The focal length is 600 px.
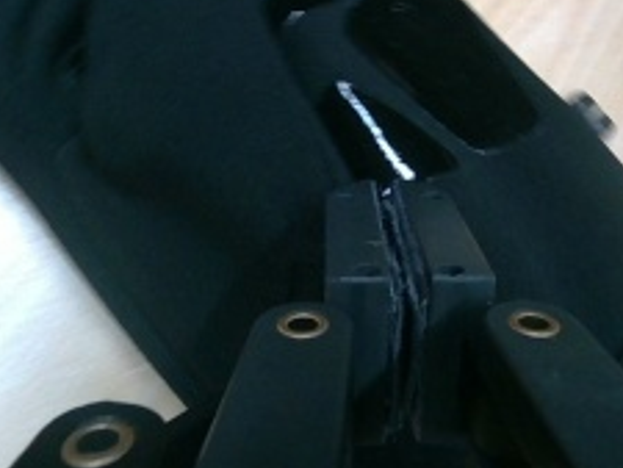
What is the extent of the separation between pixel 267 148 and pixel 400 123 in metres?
0.027

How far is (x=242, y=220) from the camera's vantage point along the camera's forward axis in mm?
103

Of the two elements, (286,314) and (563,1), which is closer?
(286,314)

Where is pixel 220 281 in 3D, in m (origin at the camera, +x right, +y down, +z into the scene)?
(-0.015, 0.008, 0.101)

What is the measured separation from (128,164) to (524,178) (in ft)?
0.246

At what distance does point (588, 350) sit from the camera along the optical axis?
2.68 inches

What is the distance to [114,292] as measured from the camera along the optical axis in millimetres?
99

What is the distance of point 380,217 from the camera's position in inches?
3.81

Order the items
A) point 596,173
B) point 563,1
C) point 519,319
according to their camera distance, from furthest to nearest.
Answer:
point 563,1
point 596,173
point 519,319

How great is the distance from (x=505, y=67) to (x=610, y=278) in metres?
0.050

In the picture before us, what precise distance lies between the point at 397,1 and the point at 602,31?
0.058 metres

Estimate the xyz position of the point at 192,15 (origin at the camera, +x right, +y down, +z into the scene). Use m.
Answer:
(-0.023, -0.042, 0.118)

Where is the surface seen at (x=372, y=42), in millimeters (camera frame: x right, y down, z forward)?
(13, -39, 124)

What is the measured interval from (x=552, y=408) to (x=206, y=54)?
0.087 metres

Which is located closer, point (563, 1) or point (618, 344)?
point (618, 344)

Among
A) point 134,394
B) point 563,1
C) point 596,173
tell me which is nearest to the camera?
point 134,394

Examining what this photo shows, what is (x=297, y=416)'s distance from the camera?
6.0 centimetres

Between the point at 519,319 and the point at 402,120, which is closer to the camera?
the point at 519,319

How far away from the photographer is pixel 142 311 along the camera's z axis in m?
0.099

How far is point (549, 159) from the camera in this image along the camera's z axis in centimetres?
12.1

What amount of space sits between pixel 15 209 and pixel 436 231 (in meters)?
0.076

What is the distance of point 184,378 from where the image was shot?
96mm

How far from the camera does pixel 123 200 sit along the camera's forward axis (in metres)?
0.103
